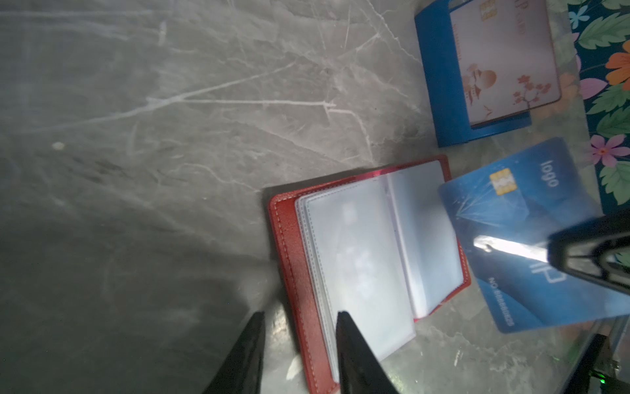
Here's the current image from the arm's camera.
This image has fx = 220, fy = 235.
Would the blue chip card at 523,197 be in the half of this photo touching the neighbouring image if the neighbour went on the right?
Yes.
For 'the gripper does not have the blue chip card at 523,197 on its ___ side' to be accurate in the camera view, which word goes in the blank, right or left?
Left.
